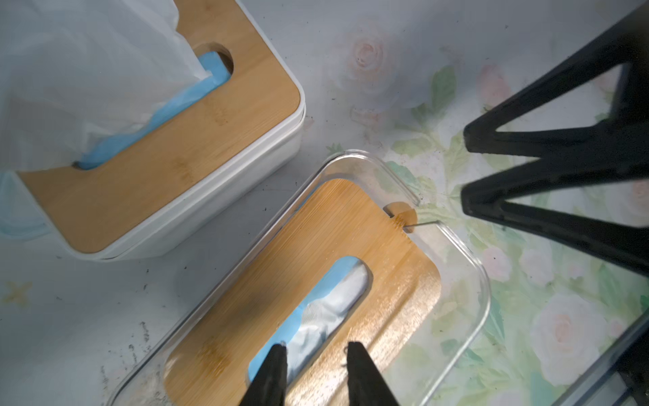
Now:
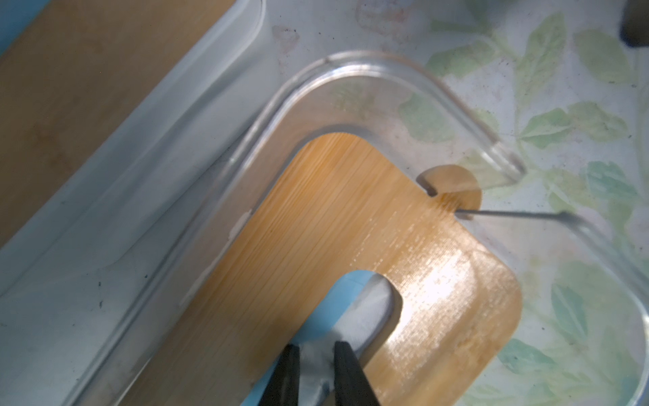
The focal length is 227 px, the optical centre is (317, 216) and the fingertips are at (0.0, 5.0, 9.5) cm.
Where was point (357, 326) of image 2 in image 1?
[345, 293]
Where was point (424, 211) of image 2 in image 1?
[386, 225]
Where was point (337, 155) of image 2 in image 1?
[341, 190]
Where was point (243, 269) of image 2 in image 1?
[282, 248]
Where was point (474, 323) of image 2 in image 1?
[413, 296]
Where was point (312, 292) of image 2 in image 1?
[321, 267]
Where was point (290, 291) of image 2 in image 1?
[308, 264]
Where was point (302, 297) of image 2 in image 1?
[315, 269]
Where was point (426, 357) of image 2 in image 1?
[385, 315]
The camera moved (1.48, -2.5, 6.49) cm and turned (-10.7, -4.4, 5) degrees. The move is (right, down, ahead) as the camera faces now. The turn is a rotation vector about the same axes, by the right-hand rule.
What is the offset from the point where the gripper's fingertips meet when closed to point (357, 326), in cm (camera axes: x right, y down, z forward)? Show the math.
Same point in image 1: (345, 293)
Lens distortion: small
With the camera's turn undone = (345, 293) rotated by (10.7, 4.4, -5) degrees = (366, 245)
Shift in y = 245 - 326 = -81 px
Pixels from centre = 245 - 216 = 29 px
Depth = (focal length * move down - pixels from centre * move ahead) / shift = (227 * (-2.5) - 29 * 6.49) / (-81) = (-567.5 - 188.21) / (-81) = -755.71 / (-81) = 9.3 cm
Right of the camera ~ 1.7 cm
Down from the camera ~ 4.2 cm
From the fingertips = (right, down, depth) - fingertips = (1.7, 4.2, 9.3) - (0.0, 5.0, 9.5) = (1.7, -0.8, -0.2) cm
Would closing now pinch that exact spot? yes
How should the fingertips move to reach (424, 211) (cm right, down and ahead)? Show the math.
Same point in image 1: (386, 225)
Lens distortion: small
With the camera's turn undone = (386, 225) rotated by (10.7, 4.4, -5) degrees = (405, 175)
Shift in y = 175 - 211 = -36 px
Pixels from centre = 175 - 216 = -41 px
Depth = (focal length * move down - pixels from centre * move ahead) / shift = (227 * (-2.5) - (-41) * 6.49) / (-36) = (-567.5 - (-266.09)) / (-36) = -301.41 / (-36) = 8.4 cm
Right of the camera = (x - centre x) * depth / focal length = (424 - 317) * 8.4 / 227 = 4.0 cm
Down from the camera = (y - centre y) * depth / focal length = (211 - 216) * 8.4 / 227 = -0.2 cm
From the fingertips = (right, down, depth) - fingertips = (4.0, -0.2, 8.4) - (0.0, 5.0, 9.5) = (4.0, -5.2, -1.1) cm
Would closing now pinch that exact spot? no
